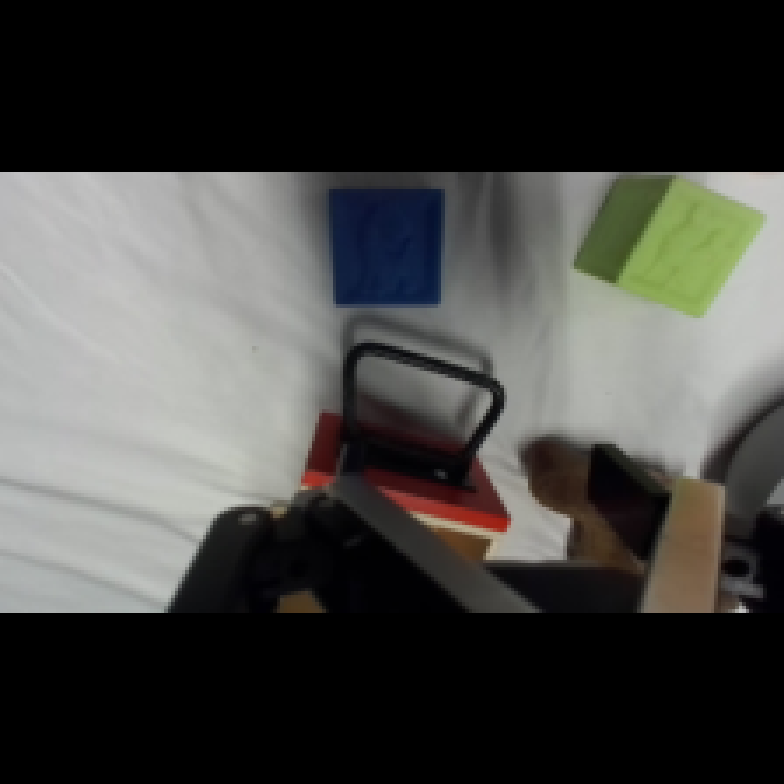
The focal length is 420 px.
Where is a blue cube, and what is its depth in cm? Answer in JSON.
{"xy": [386, 243], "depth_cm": 20.7}
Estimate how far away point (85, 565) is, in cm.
34.6
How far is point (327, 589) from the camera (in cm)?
10.4
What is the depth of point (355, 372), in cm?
26.5
